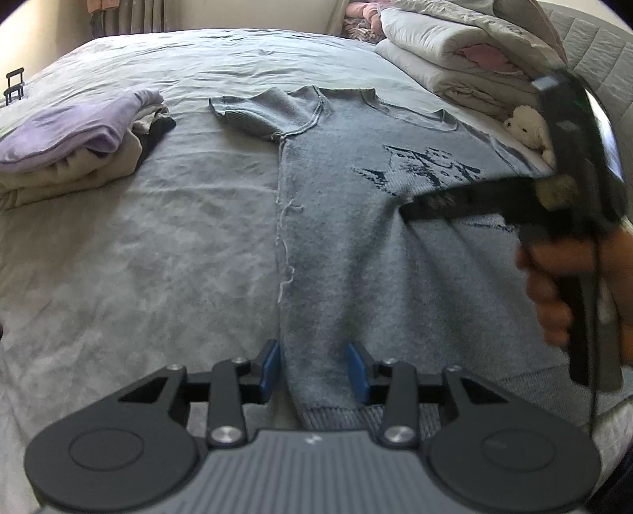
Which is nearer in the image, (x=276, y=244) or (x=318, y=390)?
(x=318, y=390)

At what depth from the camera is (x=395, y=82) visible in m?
0.601

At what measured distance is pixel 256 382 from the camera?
0.096 metres

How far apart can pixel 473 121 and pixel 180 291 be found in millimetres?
713

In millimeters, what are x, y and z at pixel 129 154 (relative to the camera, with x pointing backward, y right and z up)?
(-217, -167, 115)

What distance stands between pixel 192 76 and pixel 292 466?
0.621m

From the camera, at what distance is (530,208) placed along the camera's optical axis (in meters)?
0.131

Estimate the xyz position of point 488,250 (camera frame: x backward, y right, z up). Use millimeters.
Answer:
(-252, 171, 28)

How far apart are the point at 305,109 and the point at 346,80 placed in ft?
0.854

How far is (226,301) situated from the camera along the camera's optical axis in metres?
0.178

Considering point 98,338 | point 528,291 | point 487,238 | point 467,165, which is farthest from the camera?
point 467,165

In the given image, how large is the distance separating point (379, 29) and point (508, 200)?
6.097 feet

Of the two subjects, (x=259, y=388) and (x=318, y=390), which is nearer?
(x=259, y=388)

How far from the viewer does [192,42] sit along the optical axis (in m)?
0.728

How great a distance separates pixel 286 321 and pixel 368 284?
65 millimetres

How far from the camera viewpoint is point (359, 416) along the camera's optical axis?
0.461 ft

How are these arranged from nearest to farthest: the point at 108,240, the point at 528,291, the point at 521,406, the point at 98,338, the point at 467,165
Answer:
the point at 521,406 < the point at 98,338 < the point at 528,291 < the point at 108,240 < the point at 467,165

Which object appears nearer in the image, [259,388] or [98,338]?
[259,388]

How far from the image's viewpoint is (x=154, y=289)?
0.172 m

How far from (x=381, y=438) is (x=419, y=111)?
23.16 inches

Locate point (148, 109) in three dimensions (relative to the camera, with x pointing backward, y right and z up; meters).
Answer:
(-0.255, -0.184, 0.191)

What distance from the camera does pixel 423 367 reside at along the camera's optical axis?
169 mm

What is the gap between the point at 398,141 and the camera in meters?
0.365
